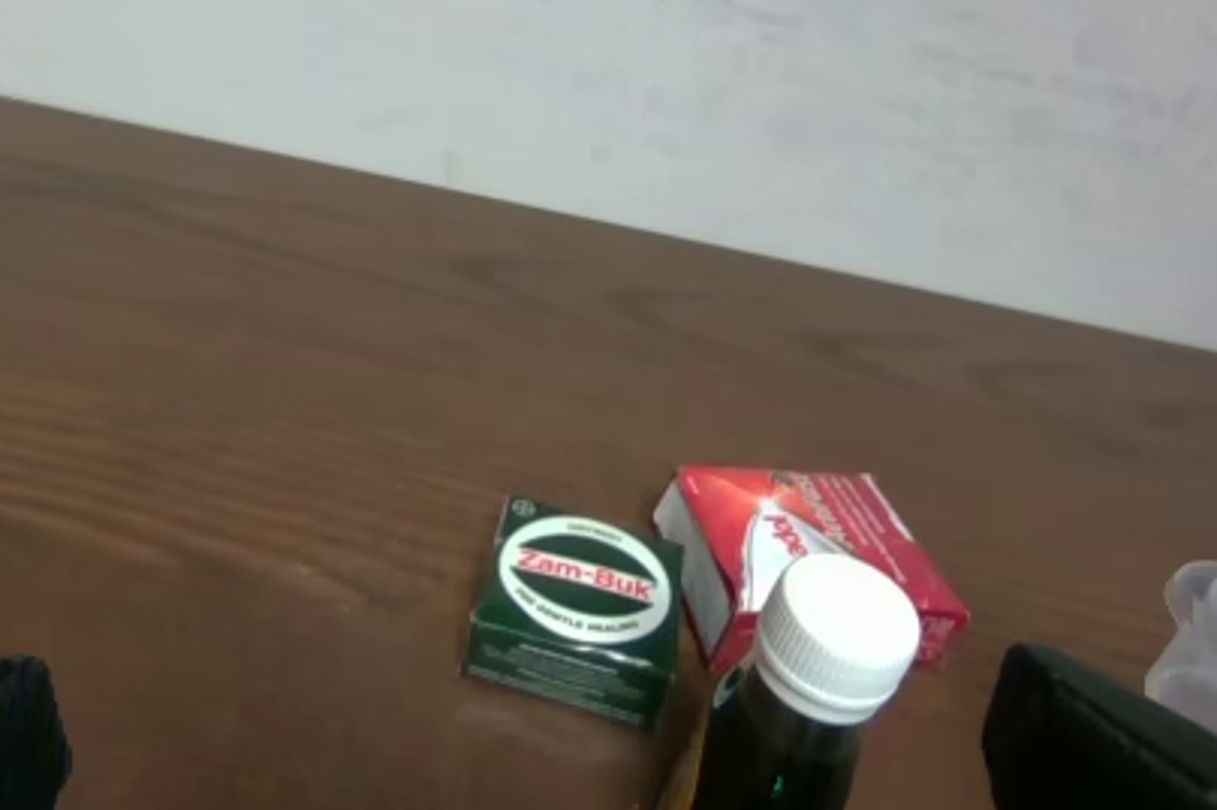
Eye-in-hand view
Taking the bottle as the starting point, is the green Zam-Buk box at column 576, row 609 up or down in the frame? up
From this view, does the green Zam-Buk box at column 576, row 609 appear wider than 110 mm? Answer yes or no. no
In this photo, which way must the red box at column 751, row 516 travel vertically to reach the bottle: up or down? down
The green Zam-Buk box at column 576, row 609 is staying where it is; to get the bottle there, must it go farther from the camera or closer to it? farther
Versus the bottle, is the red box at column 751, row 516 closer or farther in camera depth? farther
